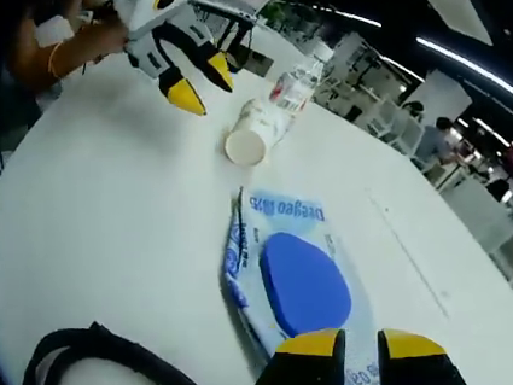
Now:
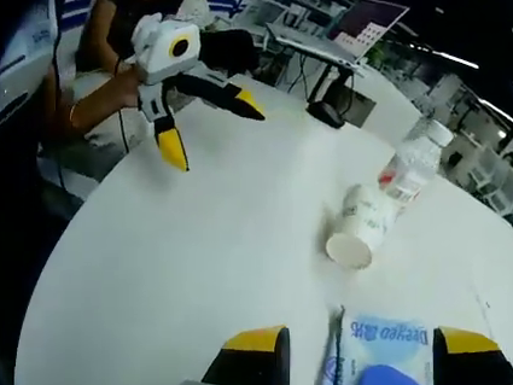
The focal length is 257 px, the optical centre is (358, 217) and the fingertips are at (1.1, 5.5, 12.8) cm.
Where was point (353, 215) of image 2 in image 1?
[247, 117]
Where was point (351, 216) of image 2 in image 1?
[245, 118]
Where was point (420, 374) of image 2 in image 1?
[323, 244]
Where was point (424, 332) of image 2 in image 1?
[319, 210]
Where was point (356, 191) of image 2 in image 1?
[250, 103]
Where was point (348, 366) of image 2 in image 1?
[251, 233]
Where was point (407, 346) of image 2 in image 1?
[304, 221]
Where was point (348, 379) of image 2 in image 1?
[252, 244]
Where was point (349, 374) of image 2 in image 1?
[253, 241]
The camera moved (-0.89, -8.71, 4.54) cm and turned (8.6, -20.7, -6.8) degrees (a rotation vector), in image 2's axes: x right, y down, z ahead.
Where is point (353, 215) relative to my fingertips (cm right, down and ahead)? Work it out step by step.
Match in image 1: (247, 117)
Lens distortion: too large to triangulate
Estimated depth ≈ 28.0 cm
Right of the camera = (x - centre x) × depth / focal length = (353 - 358) × 28.0 / 257 = -0.5 cm
Down from the camera = (y - centre y) × depth / focal length = (215 - 217) × 28.0 / 257 = -0.2 cm
Offset = (right, down, depth) - fingertips = (-0.5, -0.2, 28.0) - (1.1, 5.5, 12.8) = (-1.6, -5.7, 15.2) cm
Would closing now pinch that exact spot? no
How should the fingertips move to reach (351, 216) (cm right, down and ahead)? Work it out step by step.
Match in image 1: (245, 118)
Lens distortion: too large to triangulate
Estimated depth ≈ 27.9 cm
Right of the camera = (x - centre x) × depth / focal length = (351 - 358) × 27.9 / 257 = -0.8 cm
Down from the camera = (y - centre y) × depth / focal length = (216 - 217) × 27.9 / 257 = -0.1 cm
Offset = (right, down, depth) - fingertips = (-0.8, -0.1, 27.9) - (1.1, 5.5, 12.8) = (-1.9, -5.6, 15.1) cm
Would closing now pinch that exact spot? no
